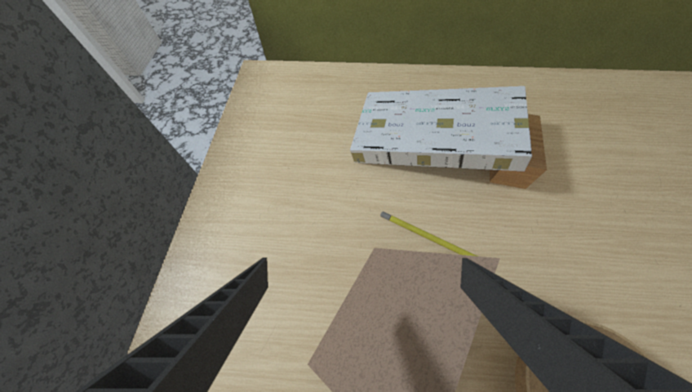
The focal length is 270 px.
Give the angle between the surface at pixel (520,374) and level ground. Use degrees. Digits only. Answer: 80
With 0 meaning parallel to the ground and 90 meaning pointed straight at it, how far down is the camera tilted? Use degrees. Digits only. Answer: 61
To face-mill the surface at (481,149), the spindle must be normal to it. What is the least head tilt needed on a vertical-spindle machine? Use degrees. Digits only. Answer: 14
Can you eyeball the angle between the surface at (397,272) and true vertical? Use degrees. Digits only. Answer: 37
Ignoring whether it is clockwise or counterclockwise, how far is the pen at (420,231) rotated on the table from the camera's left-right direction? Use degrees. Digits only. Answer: 29
